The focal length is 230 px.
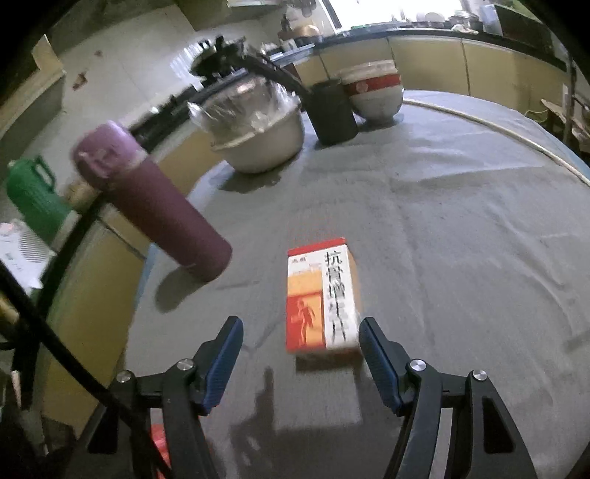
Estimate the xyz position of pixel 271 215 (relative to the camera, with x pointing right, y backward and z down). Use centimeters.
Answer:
(-3.5, -29.2, -5.8)

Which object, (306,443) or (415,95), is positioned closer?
(306,443)

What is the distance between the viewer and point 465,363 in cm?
11.9

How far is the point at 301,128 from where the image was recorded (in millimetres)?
343

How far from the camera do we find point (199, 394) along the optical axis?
0.07 metres

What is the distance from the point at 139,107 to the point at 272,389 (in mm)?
1247

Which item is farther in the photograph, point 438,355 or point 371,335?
point 438,355

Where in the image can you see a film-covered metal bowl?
(254, 125)

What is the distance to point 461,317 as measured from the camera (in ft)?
0.46

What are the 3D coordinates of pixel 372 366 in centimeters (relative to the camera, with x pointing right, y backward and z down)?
(3.4, -9.4, 4.9)

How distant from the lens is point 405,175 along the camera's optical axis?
0.793 feet

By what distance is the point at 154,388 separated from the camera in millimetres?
63

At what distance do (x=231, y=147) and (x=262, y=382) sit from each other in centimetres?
31.7

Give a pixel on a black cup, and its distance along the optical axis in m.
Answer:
[334,112], 0.302 m

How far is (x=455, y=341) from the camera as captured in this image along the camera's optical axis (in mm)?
131

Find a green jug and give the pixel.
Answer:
[30,195]

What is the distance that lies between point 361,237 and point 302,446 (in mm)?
196

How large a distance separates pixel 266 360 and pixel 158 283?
0.24 meters

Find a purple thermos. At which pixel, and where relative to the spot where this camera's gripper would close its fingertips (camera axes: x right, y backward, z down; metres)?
(155, 203), offset (-0.139, -0.053, -0.091)

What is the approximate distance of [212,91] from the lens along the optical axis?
509 millimetres

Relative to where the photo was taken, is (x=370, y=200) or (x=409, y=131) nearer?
(x=370, y=200)
